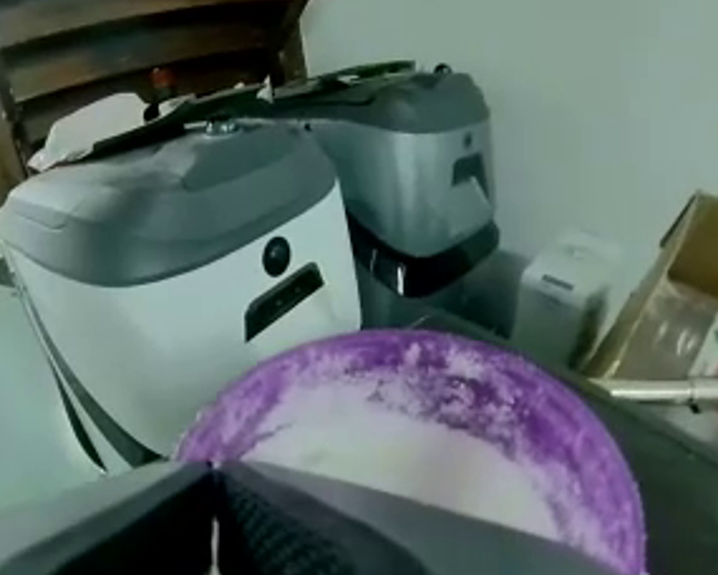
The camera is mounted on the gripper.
Q: Using depth, how far is pixel (x=547, y=301) from pixel (x=396, y=334), in millimeters? Answer in a sentence.
A: I get 784 millimetres.
Q: please estimate depth for pixel (x=396, y=334)
Report lengths in millimeters. Tell me briefly.
A: 194 millimetres.
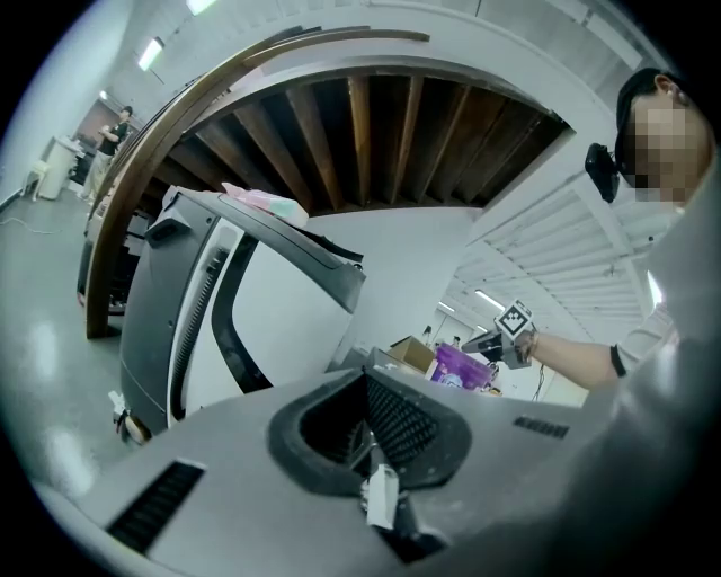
Q: Using depth, how far is pixel (x=331, y=176) from pixel (x=343, y=383), in millimeters? Answer in a sentence.
A: I get 1442 millimetres.
Q: please estimate depth for pixel (x=343, y=383)
Report lengths in millimeters. Tell me briefly.
A: 88 millimetres.
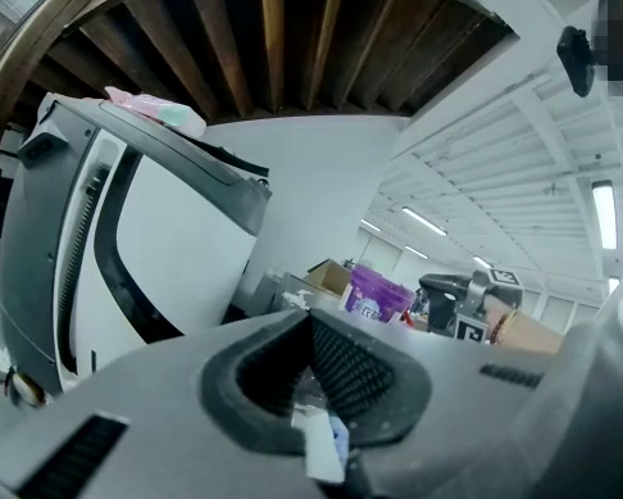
Q: Using depth, how far is pixel (x=414, y=184) from pixel (x=324, y=225), in millimeters? Answer in a sentence.
A: I get 2235 millimetres.
Q: please estimate depth for pixel (x=414, y=184)
Report lengths in millimeters. Tell me briefly.
A: 2888 millimetres.
